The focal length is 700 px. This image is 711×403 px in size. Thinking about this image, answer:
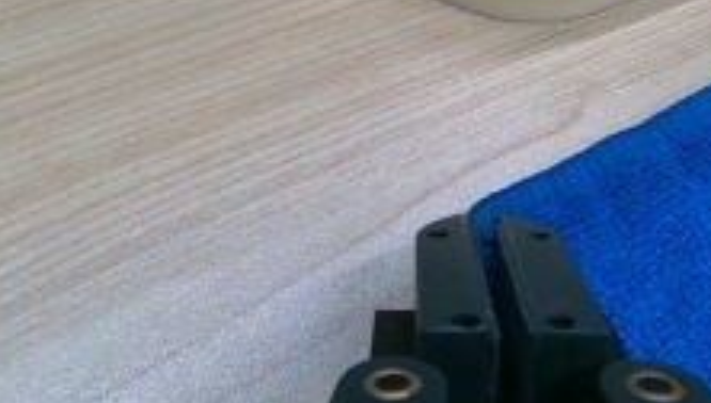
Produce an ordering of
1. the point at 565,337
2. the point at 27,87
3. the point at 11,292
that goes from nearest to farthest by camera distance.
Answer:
the point at 565,337, the point at 11,292, the point at 27,87

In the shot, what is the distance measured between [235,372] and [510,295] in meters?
0.046

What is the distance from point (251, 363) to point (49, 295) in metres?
0.033

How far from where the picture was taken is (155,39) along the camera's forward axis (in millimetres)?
144

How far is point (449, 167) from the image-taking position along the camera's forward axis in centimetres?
13.1

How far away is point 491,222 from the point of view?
0.105m

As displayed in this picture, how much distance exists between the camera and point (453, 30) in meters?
0.152

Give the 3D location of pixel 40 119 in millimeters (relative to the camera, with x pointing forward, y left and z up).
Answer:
(130, 56, 14)

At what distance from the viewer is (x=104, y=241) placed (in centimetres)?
11.8

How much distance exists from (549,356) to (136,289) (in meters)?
0.069

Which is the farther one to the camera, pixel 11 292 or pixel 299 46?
pixel 299 46

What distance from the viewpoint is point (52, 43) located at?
0.141m

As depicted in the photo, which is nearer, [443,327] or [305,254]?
[443,327]

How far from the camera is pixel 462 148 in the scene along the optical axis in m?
0.134

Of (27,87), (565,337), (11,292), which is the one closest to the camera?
(565,337)

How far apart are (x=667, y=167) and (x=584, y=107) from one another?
21 mm

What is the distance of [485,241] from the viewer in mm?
101

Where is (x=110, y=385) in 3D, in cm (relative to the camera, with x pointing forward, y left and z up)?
(10.5, 3.6, -2.7)

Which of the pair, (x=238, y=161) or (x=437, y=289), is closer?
(x=437, y=289)

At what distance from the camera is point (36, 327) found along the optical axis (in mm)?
109

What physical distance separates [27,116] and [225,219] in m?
0.042

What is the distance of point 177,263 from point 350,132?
4.1 centimetres

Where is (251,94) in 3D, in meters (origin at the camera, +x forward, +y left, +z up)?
(0.138, 0.020, 0.020)
